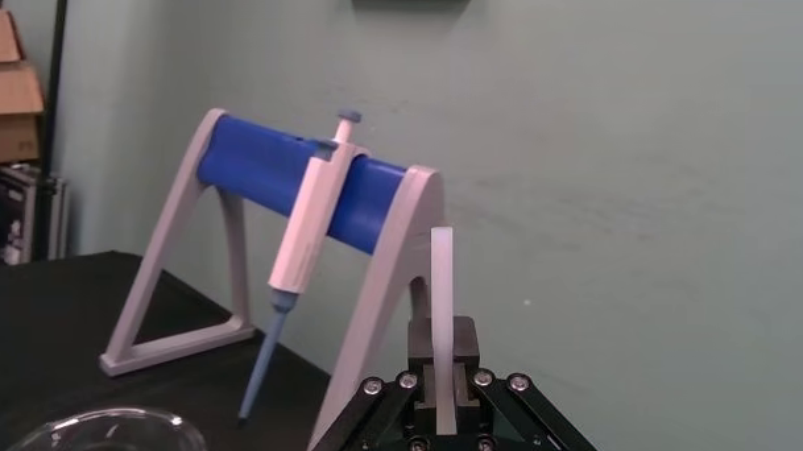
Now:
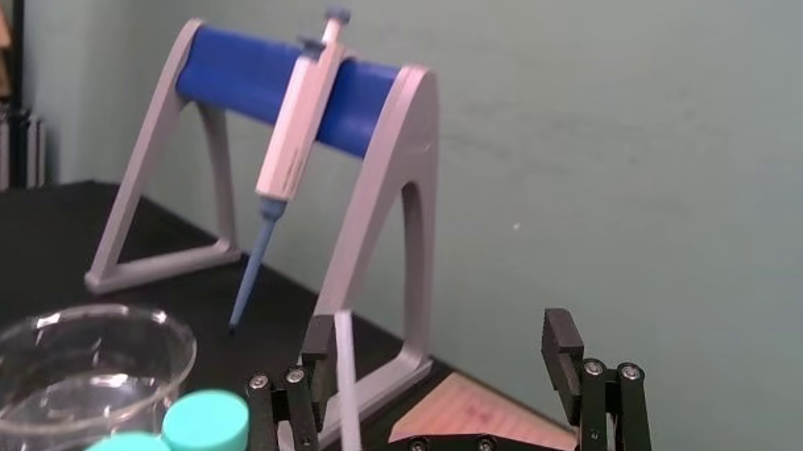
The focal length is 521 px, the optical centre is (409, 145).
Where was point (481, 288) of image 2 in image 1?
[494, 365]
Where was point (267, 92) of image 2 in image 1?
[282, 184]
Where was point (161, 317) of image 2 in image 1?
[176, 422]
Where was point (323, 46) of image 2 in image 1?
[335, 146]
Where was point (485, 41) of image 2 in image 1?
[495, 119]
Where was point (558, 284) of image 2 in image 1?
[572, 363]
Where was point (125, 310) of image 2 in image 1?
[141, 412]
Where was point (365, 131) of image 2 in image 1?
[375, 226]
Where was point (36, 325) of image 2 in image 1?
[54, 428]
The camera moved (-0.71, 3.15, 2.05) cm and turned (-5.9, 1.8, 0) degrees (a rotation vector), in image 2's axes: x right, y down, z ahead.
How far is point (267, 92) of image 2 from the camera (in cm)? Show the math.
In image 1: (282, 184)
Lens distortion: small
Corrected for the turn = (282, 184) rotated by (5.9, -1.8, 0) degrees = (265, 130)
Disparity in y = 130 - 92 = 38 px
Pixels from centre = 130 - 145 = -15 px
Depth = (focal length * move down - pixels from centre * move ahead) / disparity = (521 * 3.15 - (-15) * 2.05) / 38 = (1641.15 - (-30.75)) / 38 = 1671.9 / 38 = 44.0 cm
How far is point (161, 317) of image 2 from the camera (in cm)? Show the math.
In image 1: (176, 422)
Lens distortion: small
Corrected for the turn = (176, 422) rotated by (5.9, -1.8, 0) degrees = (168, 360)
Disparity in y = 360 - 317 = 43 px
Pixels from centre = 360 - 145 = 215 px
Depth = (focal length * move down - pixels from centre * move ahead) / disparity = (521 * 3.15 - 215 * 2.05) / 43 = (1641.15 - 440.75) / 43 = 1200.4 / 43 = 27.9 cm
